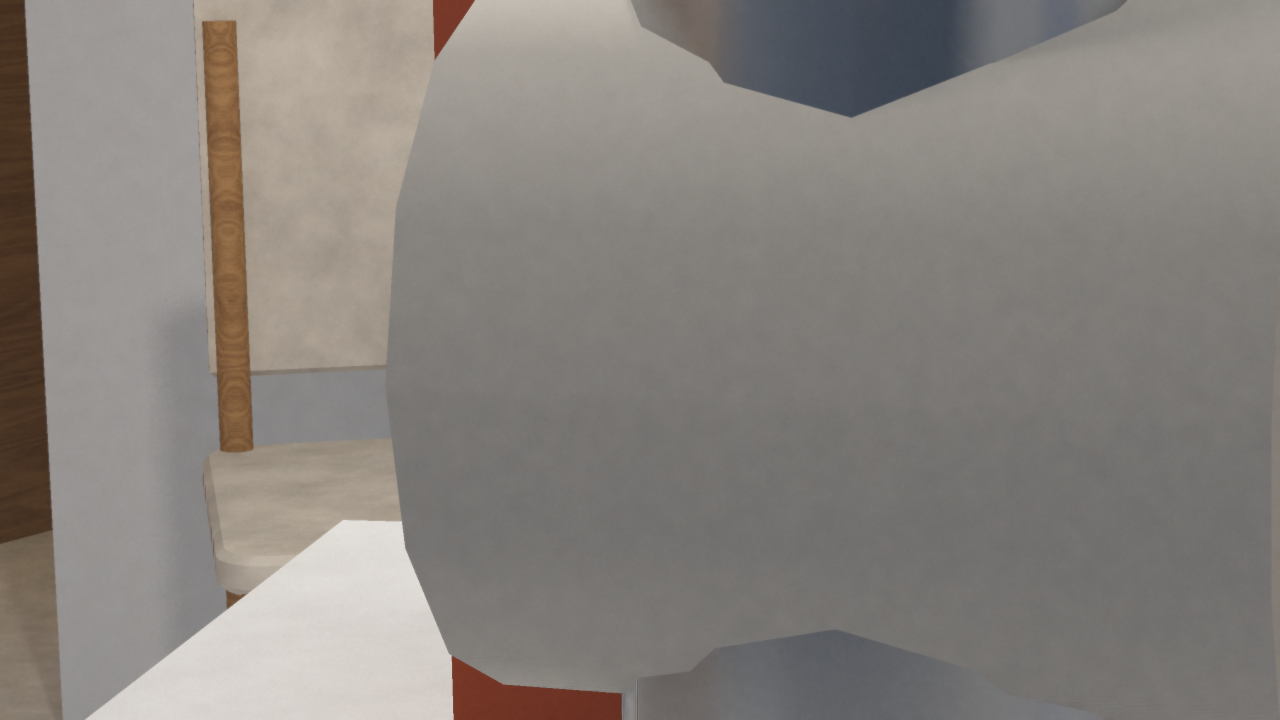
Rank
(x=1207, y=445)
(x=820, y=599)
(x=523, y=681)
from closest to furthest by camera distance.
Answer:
(x=1207, y=445) < (x=820, y=599) < (x=523, y=681)

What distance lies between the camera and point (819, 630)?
0.991ft

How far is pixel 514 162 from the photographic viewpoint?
0.302 meters

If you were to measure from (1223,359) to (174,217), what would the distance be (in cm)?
274.8

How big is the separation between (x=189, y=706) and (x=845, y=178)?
1.327 feet

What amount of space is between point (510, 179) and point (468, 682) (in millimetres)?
326

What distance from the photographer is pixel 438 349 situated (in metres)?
0.300

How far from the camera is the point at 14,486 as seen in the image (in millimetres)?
4059

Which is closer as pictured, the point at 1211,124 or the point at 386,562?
the point at 1211,124

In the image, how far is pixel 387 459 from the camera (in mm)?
2315

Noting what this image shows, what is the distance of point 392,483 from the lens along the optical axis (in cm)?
222.1

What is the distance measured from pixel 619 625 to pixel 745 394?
36mm

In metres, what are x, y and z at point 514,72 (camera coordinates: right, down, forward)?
(-0.014, -0.032, 0.308)

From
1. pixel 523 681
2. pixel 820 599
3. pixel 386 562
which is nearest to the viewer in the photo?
pixel 820 599

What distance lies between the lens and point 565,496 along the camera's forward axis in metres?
0.300

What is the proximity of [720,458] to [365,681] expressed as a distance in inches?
15.70

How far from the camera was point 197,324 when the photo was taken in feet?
9.774

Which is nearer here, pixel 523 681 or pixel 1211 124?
pixel 1211 124

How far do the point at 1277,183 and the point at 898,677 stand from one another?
0.067 m

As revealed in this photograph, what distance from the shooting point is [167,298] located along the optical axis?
2980mm

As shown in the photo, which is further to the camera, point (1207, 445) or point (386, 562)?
point (386, 562)

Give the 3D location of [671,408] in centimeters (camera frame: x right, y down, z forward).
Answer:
(0.3, 0.5, 29.2)

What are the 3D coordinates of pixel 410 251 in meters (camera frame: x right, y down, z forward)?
(-0.025, -0.012, 0.302)
